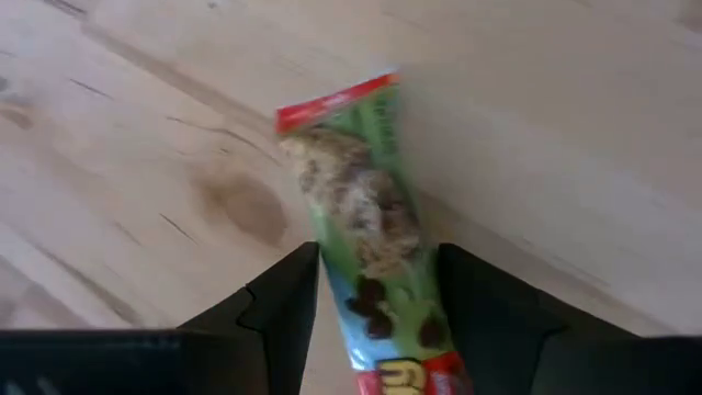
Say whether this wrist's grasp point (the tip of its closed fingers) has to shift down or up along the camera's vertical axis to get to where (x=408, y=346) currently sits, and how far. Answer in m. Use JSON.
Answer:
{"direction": "down", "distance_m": 0.020}

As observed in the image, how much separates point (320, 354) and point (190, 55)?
128 mm

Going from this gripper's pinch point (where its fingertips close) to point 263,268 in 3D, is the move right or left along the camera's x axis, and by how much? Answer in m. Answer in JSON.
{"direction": "left", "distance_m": 0.042}

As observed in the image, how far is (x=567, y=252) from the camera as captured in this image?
0.110m

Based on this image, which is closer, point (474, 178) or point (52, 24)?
point (474, 178)

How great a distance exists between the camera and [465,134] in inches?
4.77

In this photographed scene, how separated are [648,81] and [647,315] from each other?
7.4cm

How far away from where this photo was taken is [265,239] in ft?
0.418

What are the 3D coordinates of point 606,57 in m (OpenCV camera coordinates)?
(0.084, -0.048, 0.117)

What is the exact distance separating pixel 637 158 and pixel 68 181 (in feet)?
0.695

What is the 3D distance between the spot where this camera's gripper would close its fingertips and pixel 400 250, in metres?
0.014

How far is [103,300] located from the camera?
135 millimetres

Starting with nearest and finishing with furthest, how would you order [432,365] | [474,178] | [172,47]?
[432,365] < [474,178] < [172,47]

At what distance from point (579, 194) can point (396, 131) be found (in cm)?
6.3

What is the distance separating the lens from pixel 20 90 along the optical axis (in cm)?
15.9

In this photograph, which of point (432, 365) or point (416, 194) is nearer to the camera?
point (432, 365)

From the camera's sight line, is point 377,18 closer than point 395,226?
No

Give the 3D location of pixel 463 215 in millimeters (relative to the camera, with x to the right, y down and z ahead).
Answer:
(36, 5, 117)

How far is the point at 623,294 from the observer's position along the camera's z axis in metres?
0.106

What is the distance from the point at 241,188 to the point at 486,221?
8.7 centimetres

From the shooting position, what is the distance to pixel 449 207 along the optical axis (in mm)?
118

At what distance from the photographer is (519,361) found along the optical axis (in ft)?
0.217

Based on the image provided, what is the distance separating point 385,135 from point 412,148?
22 mm

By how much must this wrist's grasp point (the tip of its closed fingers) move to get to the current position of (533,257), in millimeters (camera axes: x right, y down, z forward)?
(47, -1, 2)

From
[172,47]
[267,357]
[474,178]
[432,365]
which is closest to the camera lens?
[267,357]

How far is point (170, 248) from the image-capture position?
13.3 centimetres

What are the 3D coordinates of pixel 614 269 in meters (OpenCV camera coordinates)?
(0.080, 0.021, 0.107)
